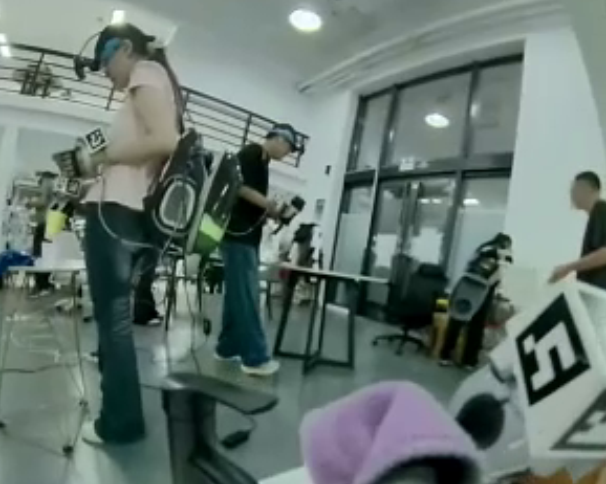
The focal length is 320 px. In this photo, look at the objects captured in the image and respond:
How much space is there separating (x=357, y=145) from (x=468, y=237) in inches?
129.41

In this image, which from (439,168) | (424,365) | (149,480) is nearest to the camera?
(149,480)

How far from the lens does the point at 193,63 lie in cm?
619.8

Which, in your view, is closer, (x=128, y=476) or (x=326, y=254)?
(x=128, y=476)

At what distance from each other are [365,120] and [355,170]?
1110mm

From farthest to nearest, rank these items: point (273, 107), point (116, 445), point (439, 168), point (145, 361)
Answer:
point (273, 107) → point (439, 168) → point (145, 361) → point (116, 445)

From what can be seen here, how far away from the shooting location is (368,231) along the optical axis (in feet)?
19.054

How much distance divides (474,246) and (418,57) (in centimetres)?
349.9

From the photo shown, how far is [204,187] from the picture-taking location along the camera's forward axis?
115.7 cm

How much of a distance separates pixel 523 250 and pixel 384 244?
2496mm

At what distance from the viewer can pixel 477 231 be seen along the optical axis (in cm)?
409.6

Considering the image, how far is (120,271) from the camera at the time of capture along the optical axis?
3.683ft

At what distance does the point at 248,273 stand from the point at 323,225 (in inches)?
169.32

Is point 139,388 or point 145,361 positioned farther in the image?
point 145,361

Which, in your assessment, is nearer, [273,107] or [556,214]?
[556,214]

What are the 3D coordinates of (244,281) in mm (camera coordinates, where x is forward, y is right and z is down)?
(2203, -402, 260)

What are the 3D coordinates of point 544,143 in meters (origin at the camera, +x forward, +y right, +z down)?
(3.304, 2.866, -1.420)

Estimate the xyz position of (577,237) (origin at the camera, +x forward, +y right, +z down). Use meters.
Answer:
(2.774, 3.011, -0.226)

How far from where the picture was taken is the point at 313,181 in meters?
6.912

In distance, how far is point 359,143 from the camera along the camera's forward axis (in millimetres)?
6550

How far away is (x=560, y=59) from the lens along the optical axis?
325.2 centimetres

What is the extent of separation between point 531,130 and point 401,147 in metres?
2.419

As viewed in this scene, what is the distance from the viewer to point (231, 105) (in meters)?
6.554
